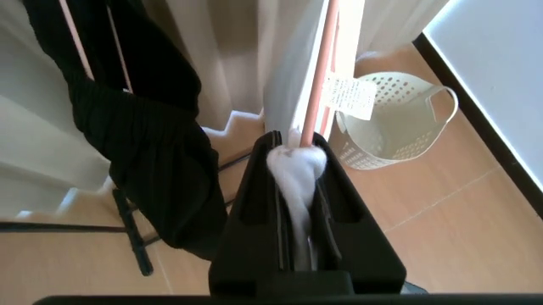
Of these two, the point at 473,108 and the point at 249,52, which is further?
the point at 473,108

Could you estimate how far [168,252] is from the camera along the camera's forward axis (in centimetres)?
118.4

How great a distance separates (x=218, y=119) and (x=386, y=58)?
97.8 centimetres

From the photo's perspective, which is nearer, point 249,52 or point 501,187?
point 249,52

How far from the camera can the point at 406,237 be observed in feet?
3.980

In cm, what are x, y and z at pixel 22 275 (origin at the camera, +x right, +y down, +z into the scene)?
(-102.5, 51.8, 112.0)

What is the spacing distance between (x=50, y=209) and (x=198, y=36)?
107.6 cm

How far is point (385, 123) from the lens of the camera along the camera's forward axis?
4.443 feet

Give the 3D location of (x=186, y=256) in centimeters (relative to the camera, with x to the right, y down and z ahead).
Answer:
(-36.2, 45.6, 118.2)

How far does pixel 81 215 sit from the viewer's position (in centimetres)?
119.2

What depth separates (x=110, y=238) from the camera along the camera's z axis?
1.188 meters

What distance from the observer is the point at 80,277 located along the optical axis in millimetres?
1132

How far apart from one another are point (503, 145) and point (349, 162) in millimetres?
770

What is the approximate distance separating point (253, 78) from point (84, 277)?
42.79 inches

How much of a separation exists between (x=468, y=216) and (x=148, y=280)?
145.5 cm

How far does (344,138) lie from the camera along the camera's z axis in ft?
3.534

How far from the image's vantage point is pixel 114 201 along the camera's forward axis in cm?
122.4

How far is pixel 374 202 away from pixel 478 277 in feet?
1.735

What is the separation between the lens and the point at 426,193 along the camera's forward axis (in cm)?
128.2

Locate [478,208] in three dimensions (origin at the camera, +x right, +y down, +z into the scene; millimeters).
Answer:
(975, 270, 1264)
